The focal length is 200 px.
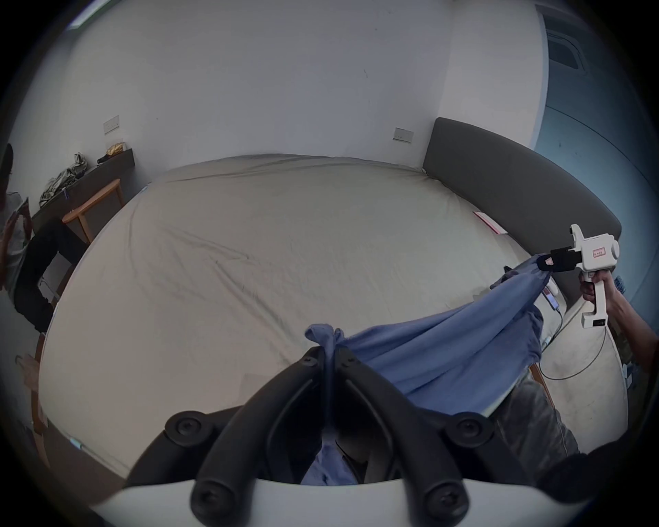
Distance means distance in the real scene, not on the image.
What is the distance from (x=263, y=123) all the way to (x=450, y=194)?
125.3 cm

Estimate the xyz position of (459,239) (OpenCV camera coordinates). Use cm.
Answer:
(48.2, -9.2, 62.0)

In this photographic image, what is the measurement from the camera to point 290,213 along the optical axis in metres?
0.587

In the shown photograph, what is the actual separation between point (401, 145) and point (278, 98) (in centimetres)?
95.6

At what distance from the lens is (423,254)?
0.518 meters

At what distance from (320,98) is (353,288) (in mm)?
1213

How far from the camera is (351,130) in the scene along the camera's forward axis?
3.690 feet

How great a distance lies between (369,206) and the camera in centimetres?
69.4

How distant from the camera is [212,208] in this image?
56.9 cm

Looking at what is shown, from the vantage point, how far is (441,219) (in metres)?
0.719

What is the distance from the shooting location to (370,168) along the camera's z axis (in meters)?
1.109

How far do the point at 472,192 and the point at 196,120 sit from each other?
180.2cm

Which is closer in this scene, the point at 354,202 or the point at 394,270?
the point at 394,270

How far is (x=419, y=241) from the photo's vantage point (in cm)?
56.3

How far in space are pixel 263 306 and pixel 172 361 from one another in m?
0.196

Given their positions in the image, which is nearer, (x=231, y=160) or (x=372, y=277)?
(x=372, y=277)

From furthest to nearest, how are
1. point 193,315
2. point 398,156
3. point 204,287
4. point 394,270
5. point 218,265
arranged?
1. point 398,156
2. point 394,270
3. point 218,265
4. point 204,287
5. point 193,315

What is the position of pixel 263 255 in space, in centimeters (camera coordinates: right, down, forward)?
(-15.4, -2.2, 43.6)

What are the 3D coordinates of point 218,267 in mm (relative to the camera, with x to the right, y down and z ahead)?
(-248, 6, 391)

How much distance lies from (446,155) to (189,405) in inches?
68.17

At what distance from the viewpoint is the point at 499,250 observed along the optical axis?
627 millimetres

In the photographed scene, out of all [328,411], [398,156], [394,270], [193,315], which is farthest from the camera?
[398,156]
